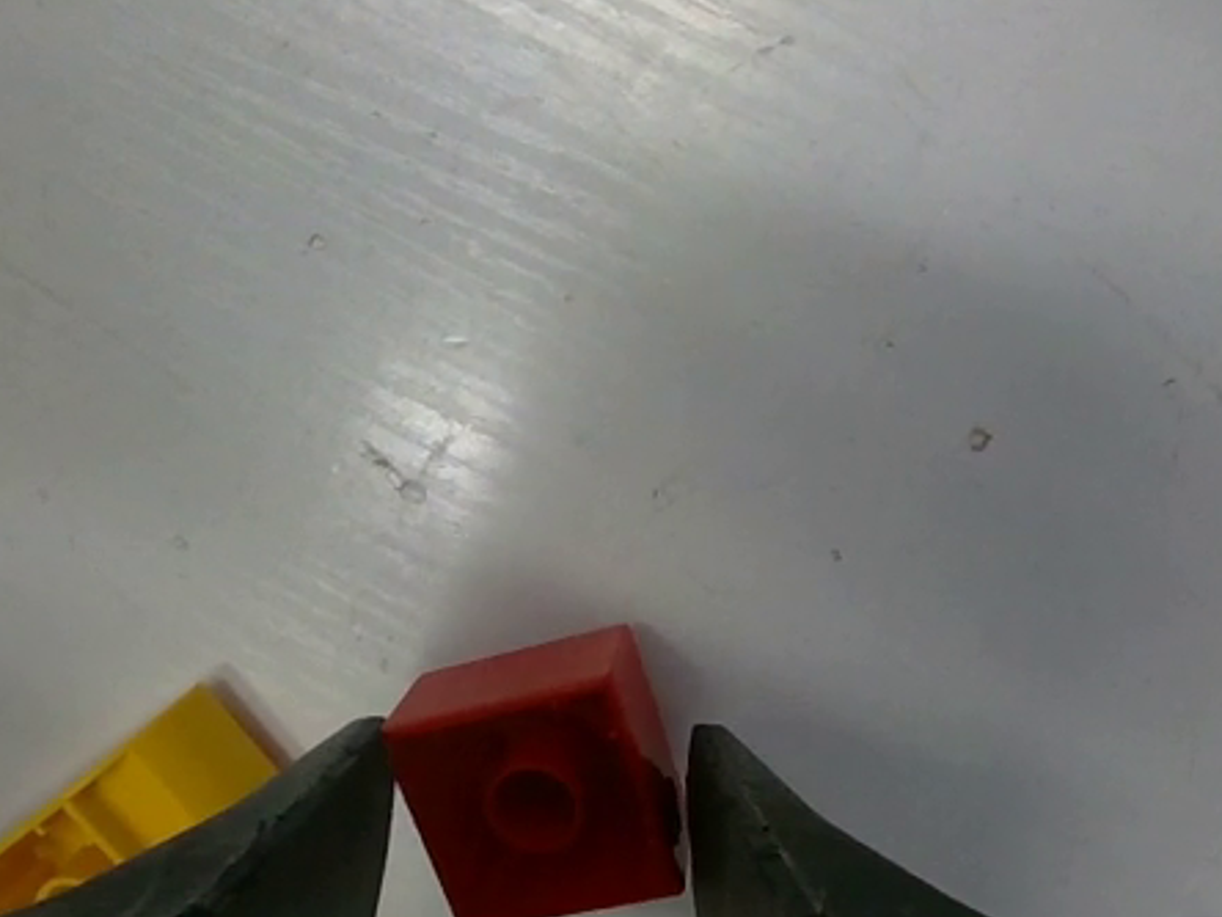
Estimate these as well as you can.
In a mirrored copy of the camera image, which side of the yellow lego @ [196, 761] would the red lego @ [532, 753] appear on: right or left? Left.
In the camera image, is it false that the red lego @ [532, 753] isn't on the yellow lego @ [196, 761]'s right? Yes.
